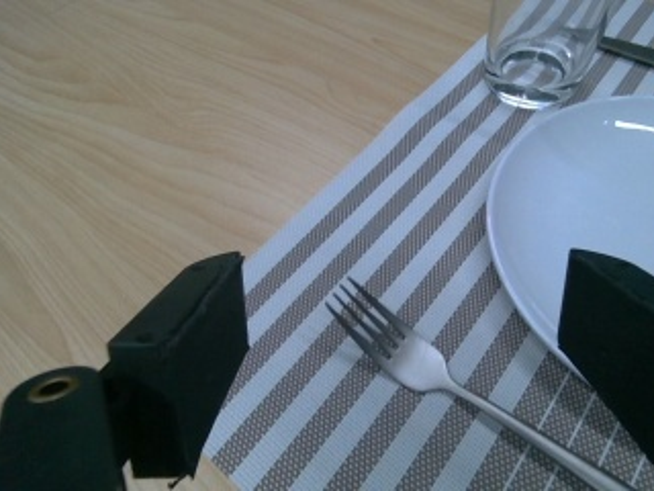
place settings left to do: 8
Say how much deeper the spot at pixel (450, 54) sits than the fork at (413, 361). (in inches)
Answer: By about 4.9 inches.
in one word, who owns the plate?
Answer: unknown
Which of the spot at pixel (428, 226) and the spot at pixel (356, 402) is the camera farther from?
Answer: I'd go with the spot at pixel (428, 226).
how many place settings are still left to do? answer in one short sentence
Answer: there are 8 place settings left to do.
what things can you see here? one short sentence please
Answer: there's a fork, a white plate, a clear glass and part of another utensil on a striped placemat on a wooden table.
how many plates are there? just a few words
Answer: just one plate
